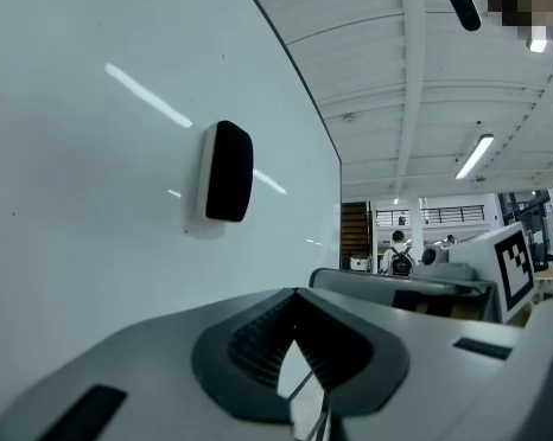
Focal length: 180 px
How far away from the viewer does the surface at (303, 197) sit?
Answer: 0.446 metres
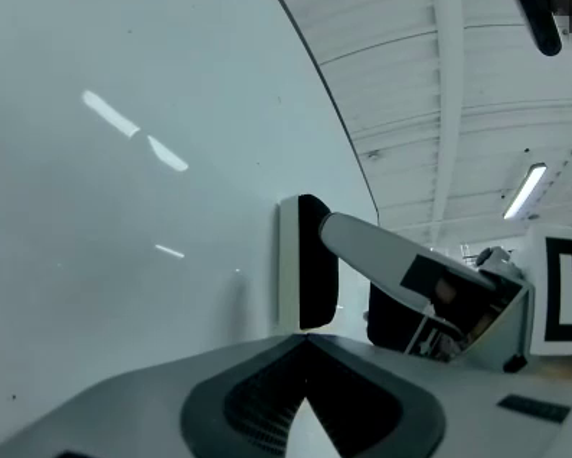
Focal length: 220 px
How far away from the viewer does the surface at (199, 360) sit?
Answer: 0.074 metres
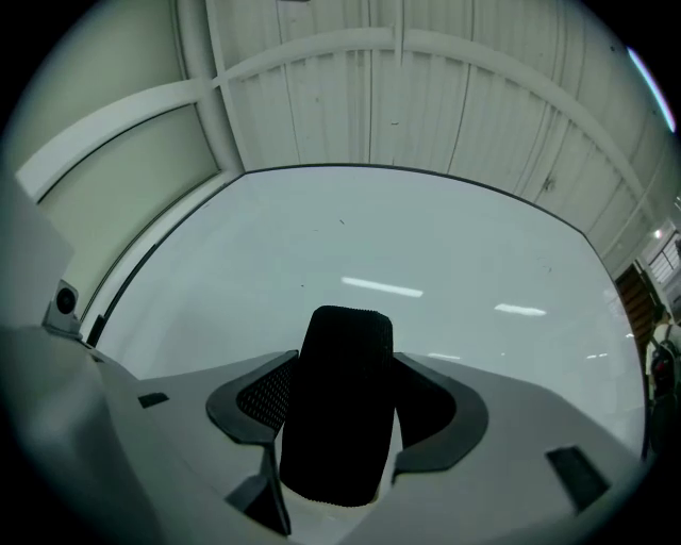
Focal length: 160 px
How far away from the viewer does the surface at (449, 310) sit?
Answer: 0.142 metres
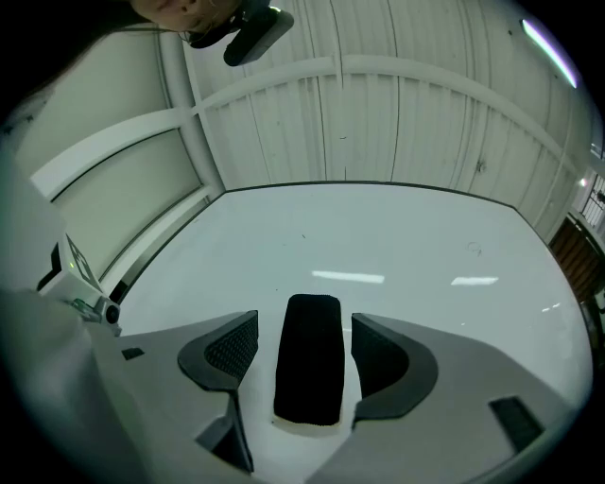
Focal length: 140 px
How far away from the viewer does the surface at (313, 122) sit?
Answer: 1.056 metres
